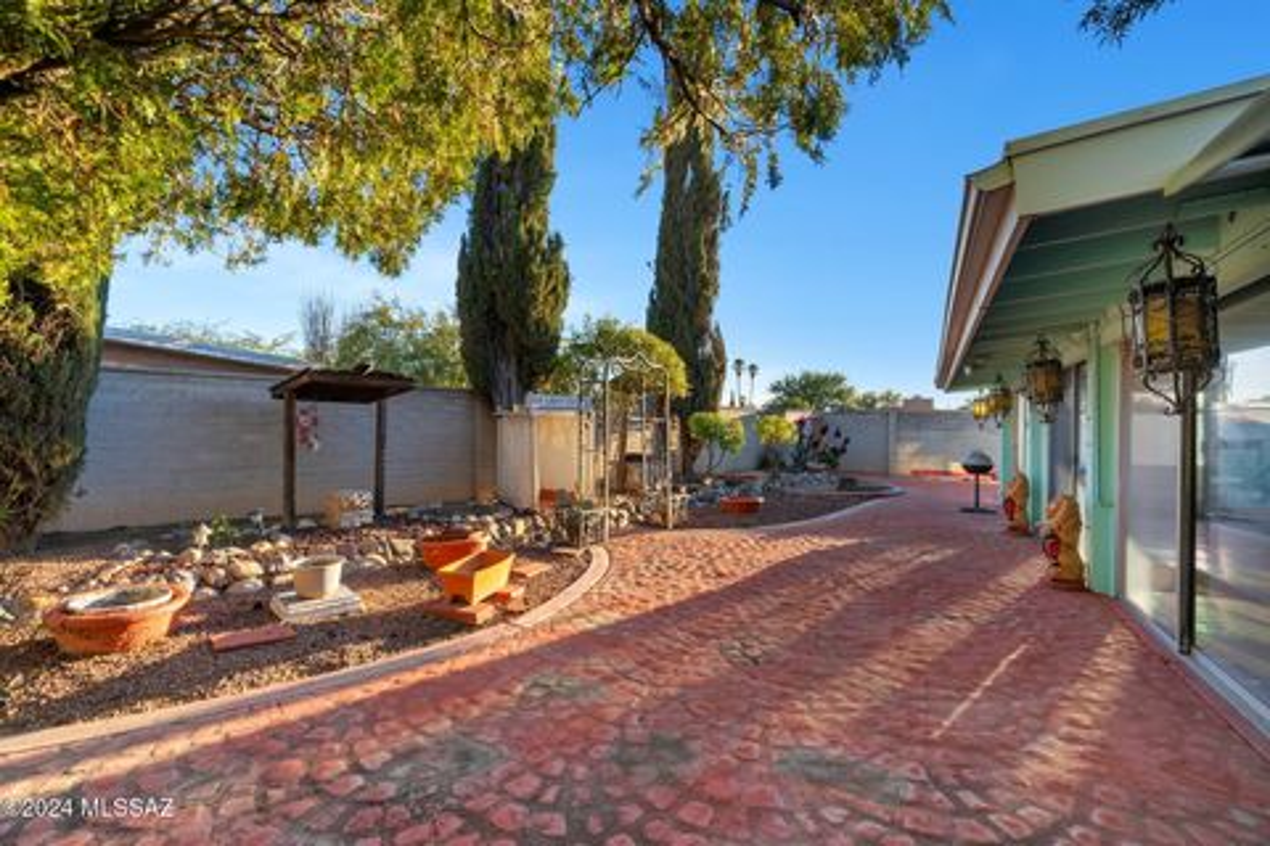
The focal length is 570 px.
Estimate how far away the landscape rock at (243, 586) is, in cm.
519.3
